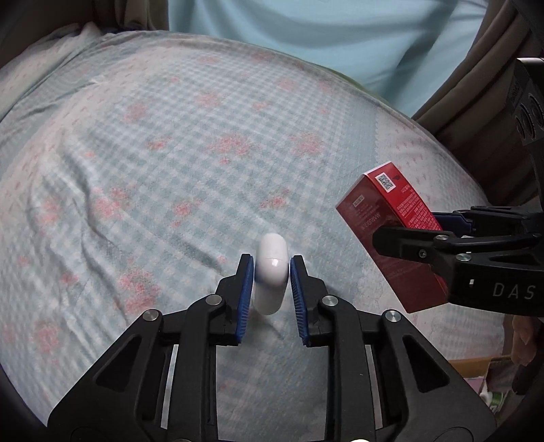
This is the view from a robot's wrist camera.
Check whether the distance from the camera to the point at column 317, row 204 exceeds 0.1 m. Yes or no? yes
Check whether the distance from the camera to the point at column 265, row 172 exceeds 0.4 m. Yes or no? no
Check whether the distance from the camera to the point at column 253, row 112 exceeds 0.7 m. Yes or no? no
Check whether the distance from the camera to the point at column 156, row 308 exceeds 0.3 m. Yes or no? no
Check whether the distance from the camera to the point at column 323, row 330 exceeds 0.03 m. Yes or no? yes
